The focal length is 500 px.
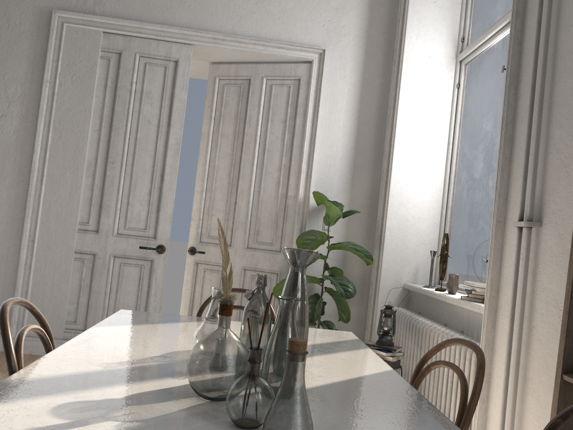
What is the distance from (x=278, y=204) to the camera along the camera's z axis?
14.7 feet

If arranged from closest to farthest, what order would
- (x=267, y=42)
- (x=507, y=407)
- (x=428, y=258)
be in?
(x=507, y=407) < (x=428, y=258) < (x=267, y=42)

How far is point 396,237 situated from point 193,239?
1.89 metres

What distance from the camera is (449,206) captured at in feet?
13.4

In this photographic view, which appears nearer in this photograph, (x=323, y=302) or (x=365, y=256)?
(x=365, y=256)

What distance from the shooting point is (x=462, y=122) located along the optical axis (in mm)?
4052

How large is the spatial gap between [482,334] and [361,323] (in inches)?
86.4

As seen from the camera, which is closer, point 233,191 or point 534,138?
point 534,138

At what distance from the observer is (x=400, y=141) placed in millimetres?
4144

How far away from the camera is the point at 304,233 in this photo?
422 cm

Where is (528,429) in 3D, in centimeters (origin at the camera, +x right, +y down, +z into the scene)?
(92, 80, 188)

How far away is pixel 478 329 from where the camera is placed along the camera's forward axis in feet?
9.55

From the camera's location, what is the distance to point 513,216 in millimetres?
2155

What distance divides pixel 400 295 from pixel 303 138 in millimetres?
1619

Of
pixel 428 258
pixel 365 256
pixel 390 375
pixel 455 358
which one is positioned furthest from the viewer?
pixel 428 258

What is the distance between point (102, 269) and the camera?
14.0ft

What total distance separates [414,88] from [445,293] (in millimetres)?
1763

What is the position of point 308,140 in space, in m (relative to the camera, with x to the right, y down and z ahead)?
(0.20, -0.70, 4.44)

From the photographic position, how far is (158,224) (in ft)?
14.2

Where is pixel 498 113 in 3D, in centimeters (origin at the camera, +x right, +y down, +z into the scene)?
(148, -74, 347)

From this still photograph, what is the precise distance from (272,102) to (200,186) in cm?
105

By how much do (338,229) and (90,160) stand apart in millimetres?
2251

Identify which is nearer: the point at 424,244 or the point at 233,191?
the point at 424,244
